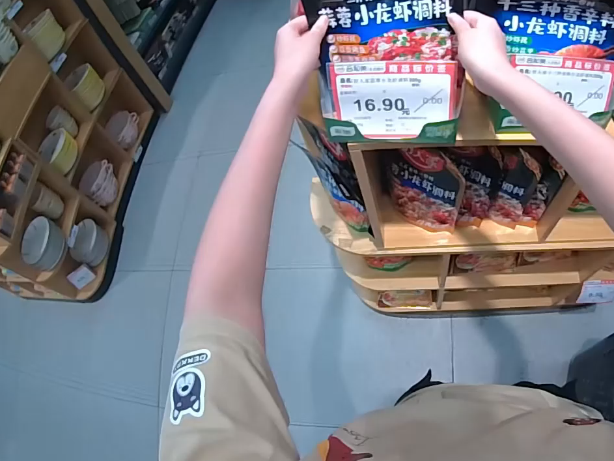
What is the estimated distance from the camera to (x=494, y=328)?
1308mm

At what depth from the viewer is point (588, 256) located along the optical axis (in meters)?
0.957

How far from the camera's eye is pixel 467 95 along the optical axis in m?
0.487

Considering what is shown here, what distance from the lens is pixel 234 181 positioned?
1.168 ft

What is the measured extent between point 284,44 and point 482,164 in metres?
0.418

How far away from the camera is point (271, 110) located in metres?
0.377

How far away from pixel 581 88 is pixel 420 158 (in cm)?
30.3

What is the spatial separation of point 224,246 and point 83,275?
6.133 feet

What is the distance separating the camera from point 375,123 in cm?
48.2

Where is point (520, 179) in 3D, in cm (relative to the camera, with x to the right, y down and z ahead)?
(36.8, -9.5, 62.6)

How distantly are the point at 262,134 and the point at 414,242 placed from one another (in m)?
0.543

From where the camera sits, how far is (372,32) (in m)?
0.420

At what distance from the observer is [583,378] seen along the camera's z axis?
1.208 m

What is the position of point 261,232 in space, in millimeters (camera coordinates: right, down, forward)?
(-42, 1, 366)

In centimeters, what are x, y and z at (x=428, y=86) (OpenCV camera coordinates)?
(13.2, -16.7, 42.5)

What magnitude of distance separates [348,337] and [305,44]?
1204mm

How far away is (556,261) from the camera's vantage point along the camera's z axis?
99.2cm
